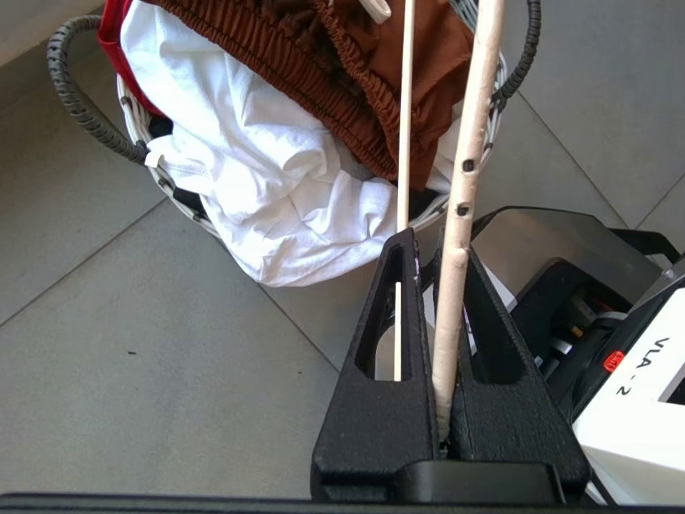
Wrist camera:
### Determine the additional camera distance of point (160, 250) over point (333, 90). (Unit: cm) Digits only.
36.2

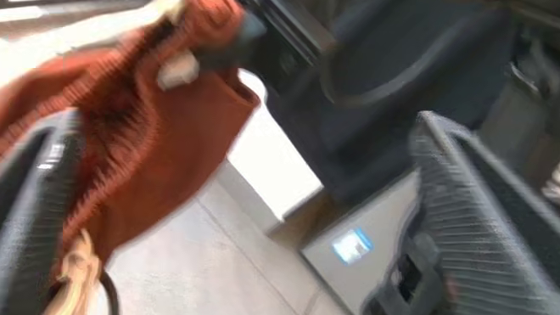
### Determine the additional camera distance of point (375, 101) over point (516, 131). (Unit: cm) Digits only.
30.1

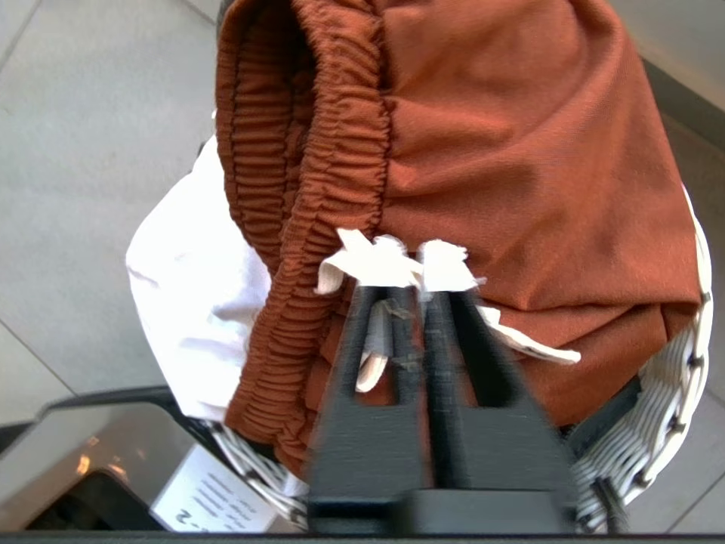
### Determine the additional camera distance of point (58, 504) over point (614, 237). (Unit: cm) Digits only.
30.4

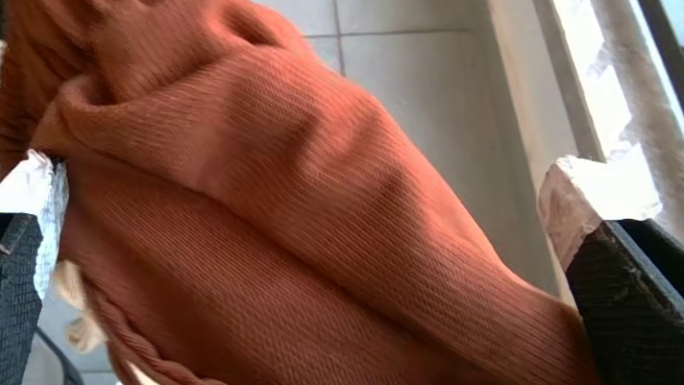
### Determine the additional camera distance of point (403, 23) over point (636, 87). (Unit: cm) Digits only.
40.1

